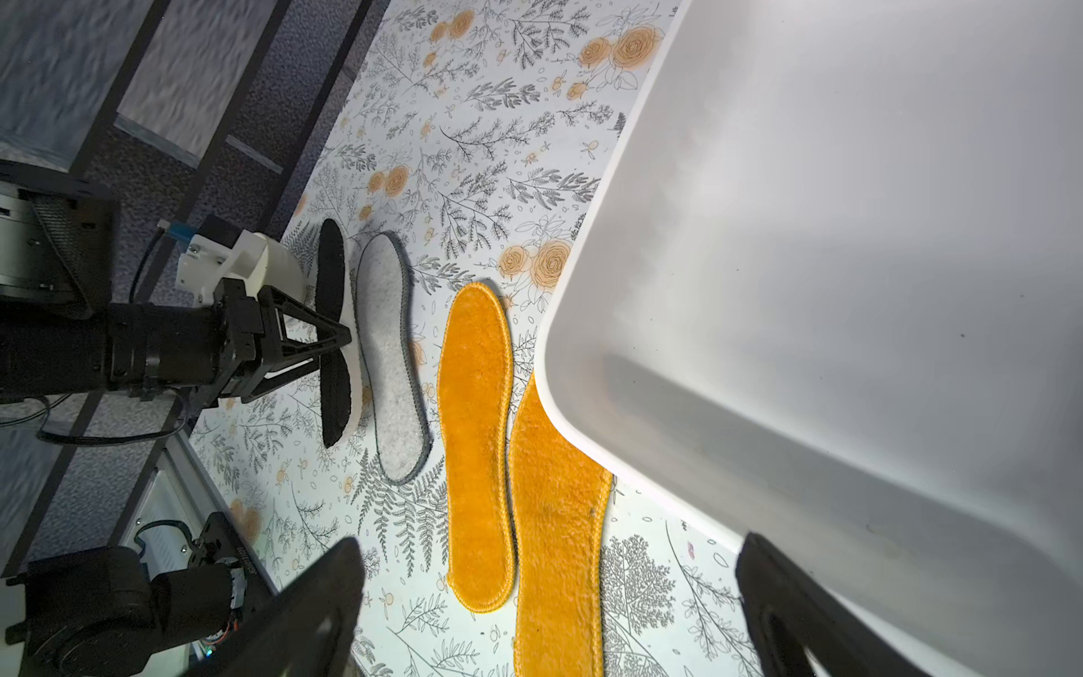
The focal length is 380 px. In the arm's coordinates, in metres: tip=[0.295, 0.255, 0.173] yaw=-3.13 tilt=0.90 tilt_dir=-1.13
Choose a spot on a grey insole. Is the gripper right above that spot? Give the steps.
Grey insole: at (390, 352)
Going straight down, the gripper lands at: (672, 515)
Offset right in the picture ~ -0.253 m
Offset up in the picture ~ 0.128 m
Picture right, in the arm's axes = (cos(yaw), sin(yaw)) = (cos(-3.13), sin(-3.13)) = (-1.000, -0.012)
Picture up, in the arm's axes = (-sin(yaw), cos(yaw)) = (0.012, -1.000)
Move = offset right * picture right + offset up * picture up = -0.253 * (-1.000, -0.012) + 0.128 * (0.012, -1.000) = (0.255, -0.125) m
Goal = tip + move = (0.295, 0.255) + (0.255, -0.125) = (0.550, 0.130) m
Length of the move = sqrt(0.255**2 + (-0.125)**2) = 0.284 m
Lined up (within 0.02 m)? 0.284 >= 0.02, so no
